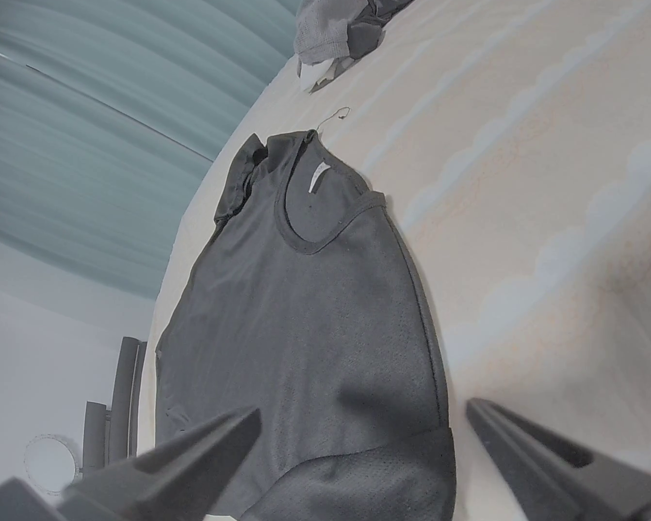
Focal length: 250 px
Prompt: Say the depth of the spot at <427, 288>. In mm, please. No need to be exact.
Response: 108 mm

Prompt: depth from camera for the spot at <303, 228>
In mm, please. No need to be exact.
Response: 209 mm

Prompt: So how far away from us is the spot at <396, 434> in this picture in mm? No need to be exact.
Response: 85 mm

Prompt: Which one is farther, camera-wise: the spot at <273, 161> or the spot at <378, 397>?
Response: the spot at <273, 161>

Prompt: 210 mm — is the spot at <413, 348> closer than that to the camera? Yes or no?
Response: yes

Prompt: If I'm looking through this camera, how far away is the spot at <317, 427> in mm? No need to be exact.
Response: 117 mm

